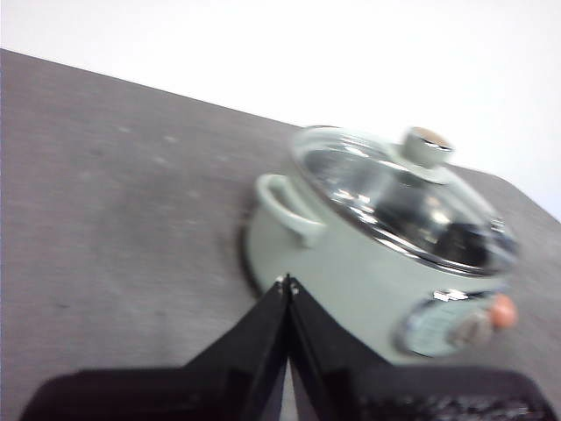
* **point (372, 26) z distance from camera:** 78.2 cm.
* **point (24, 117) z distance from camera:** 50.4 cm.
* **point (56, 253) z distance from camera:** 34.6 cm.
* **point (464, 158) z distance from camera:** 105.1 cm.
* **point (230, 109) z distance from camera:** 80.3 cm.
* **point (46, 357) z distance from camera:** 27.1 cm.
